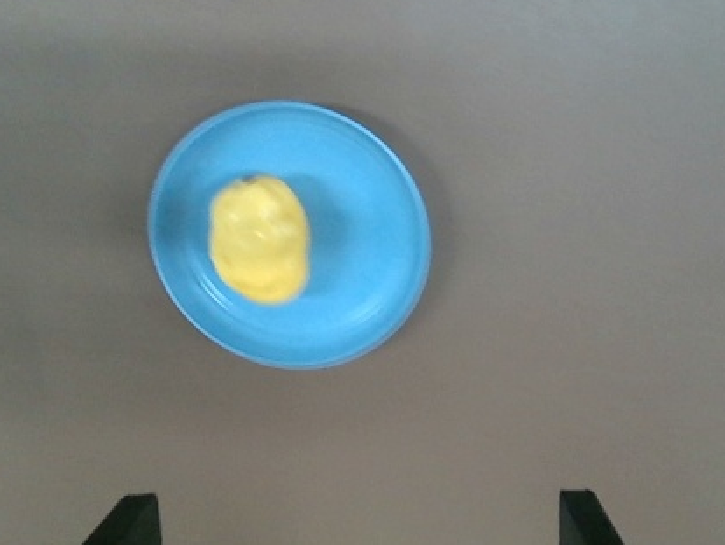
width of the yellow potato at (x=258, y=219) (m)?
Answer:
About 0.065 metres, judging by the image.
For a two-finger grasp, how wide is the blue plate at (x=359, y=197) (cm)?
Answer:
Somewhere near 20.0 centimetres.
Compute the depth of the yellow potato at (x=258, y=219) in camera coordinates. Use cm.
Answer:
About 44.0 centimetres from the camera.
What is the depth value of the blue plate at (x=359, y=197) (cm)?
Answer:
47.9 centimetres from the camera.
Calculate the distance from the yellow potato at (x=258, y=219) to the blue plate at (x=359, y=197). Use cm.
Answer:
Looks like 7.7 centimetres.
